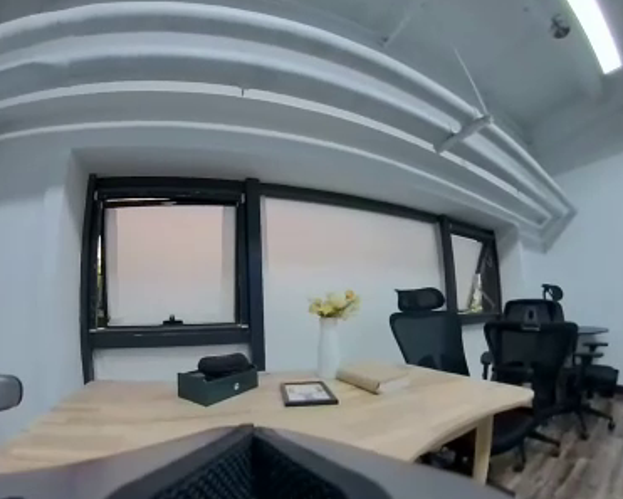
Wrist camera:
**How far does the camera sit from point x=262, y=227?**
Roughly 5.0 ft.

**Find the depth of point x=113, y=491.**
Approximately 0.1 ft.

**Between point x=84, y=205 and point x=371, y=113, how far is it?**
About 5.1 ft apart.

**Estimate the distance that separates point x=222, y=133 and point x=182, y=241.**
2.1 ft or so.

**Distance, point x=113, y=491 to point x=353, y=286?**
Estimated: 5.6 ft.

**How much distance separates the camera from point x=182, y=241?**
Around 4.4 ft.

**please estimate depth for point x=371, y=113**
The camera is 4.4 ft from point x=371, y=113.

